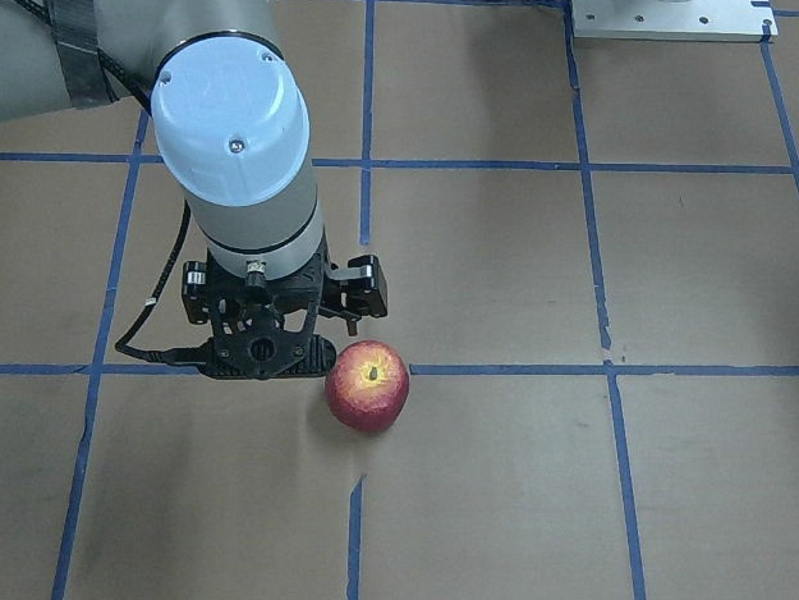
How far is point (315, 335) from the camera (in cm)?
55.6
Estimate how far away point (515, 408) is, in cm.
83.9
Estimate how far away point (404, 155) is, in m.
0.978
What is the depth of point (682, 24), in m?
1.082
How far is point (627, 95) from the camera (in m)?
1.037
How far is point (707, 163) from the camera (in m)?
0.993
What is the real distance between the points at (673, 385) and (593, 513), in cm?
15.1
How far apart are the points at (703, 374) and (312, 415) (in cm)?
37.9
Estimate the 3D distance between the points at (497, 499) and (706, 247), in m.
0.351
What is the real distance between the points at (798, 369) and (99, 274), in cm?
69.9
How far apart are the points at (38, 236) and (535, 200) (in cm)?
51.4
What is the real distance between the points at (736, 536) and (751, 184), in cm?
38.4
